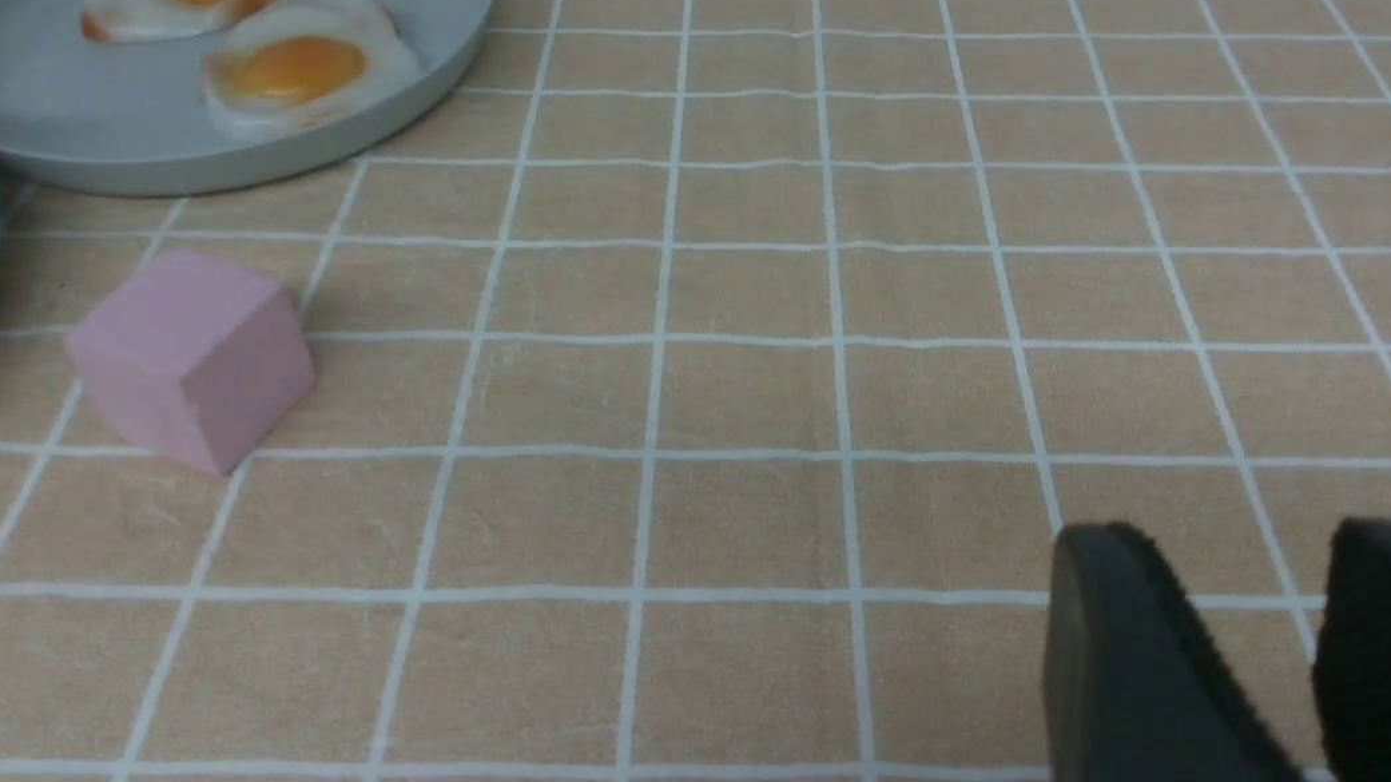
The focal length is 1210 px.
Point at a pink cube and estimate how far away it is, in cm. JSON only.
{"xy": [190, 354], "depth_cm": 26.7}
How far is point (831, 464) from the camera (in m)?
0.290
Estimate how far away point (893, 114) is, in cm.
39.5
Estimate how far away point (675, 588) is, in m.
0.265
